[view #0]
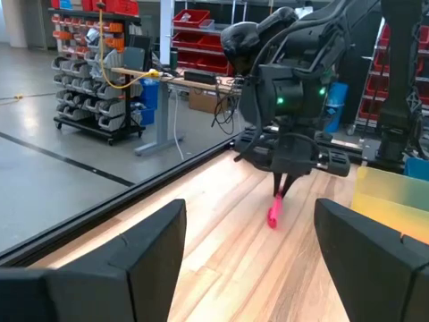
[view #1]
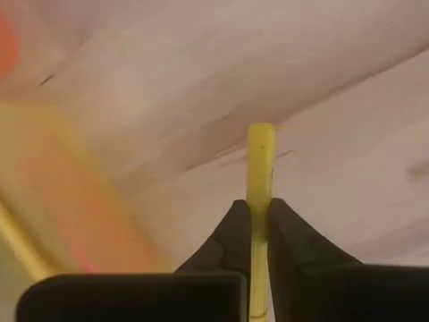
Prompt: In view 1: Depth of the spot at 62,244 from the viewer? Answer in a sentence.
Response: The estimated depth of the spot at 62,244 from the camera is 21 centimetres.

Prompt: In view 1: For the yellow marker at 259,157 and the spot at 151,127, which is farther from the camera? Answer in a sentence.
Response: Given the yellow marker at 259,157 and the spot at 151,127, the farther one from the lens is the spot at 151,127.

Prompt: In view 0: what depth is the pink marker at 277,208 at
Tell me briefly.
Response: The pink marker at 277,208 sits 46 centimetres from the camera.

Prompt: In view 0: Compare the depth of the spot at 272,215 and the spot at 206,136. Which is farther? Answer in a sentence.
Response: From the camera's viewpoint, the farther of the spot at 272,215 and the spot at 206,136 is the spot at 206,136.

